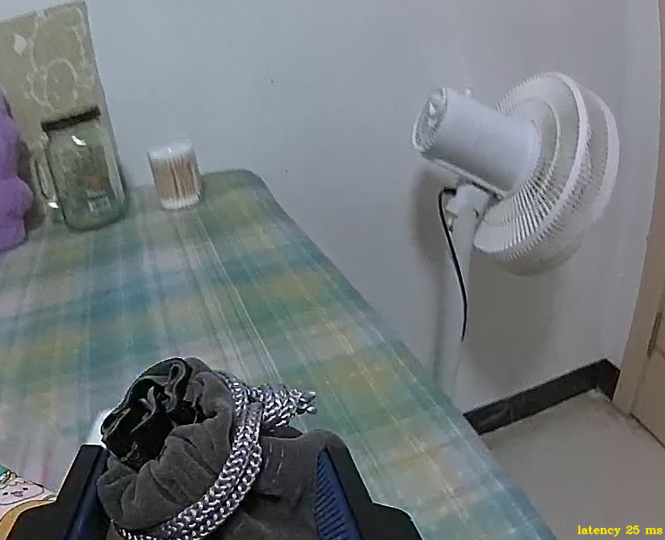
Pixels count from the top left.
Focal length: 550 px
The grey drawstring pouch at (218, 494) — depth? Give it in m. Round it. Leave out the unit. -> 0.09
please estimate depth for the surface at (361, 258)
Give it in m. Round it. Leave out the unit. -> 0.90
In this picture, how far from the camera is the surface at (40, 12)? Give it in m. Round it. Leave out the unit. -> 0.58
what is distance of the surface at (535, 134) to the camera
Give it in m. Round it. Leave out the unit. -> 0.69
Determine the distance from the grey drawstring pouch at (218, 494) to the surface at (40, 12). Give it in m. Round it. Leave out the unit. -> 0.71
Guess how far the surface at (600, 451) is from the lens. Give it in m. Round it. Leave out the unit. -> 1.16
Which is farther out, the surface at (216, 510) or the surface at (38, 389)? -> surface at (38, 389)
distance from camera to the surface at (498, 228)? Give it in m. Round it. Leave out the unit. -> 0.72
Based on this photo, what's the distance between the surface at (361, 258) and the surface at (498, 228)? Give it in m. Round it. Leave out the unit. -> 0.26
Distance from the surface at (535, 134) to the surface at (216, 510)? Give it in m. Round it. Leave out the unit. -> 0.71
